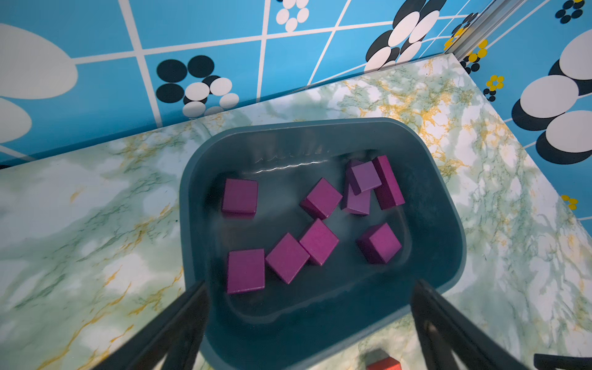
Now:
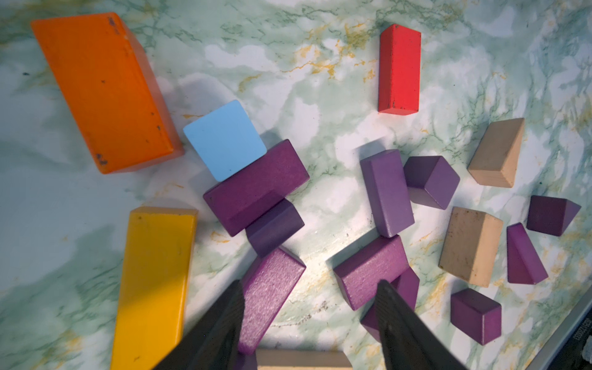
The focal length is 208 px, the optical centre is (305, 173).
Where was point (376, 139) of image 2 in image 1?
out of view
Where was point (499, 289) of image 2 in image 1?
out of view
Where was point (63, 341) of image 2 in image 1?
out of view
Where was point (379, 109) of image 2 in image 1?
out of view
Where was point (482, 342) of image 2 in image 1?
out of view
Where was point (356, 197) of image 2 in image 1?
out of view
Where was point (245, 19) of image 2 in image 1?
out of view
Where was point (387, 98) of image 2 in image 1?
out of view
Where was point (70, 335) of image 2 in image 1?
out of view
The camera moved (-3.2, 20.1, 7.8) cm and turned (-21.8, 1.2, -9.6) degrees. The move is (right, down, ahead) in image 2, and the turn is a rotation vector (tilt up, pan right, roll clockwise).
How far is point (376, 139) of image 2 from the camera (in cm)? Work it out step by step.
Match in image 1: out of view, so can't triangulate
Depth ~ 17.6 cm
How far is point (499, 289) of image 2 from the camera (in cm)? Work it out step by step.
Match in image 1: out of view, so can't triangulate
Depth ~ 24.6 cm
